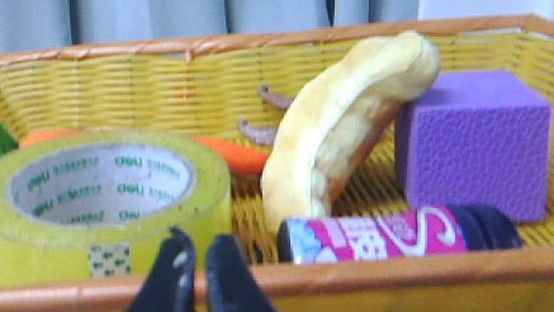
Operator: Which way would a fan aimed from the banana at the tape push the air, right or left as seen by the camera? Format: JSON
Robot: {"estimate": "left"}
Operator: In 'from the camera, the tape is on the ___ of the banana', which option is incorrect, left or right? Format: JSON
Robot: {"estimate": "right"}
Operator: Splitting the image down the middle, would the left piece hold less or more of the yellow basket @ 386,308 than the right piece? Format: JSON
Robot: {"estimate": "less"}
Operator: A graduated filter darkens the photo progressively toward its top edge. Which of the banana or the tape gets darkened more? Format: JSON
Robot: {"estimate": "the banana"}
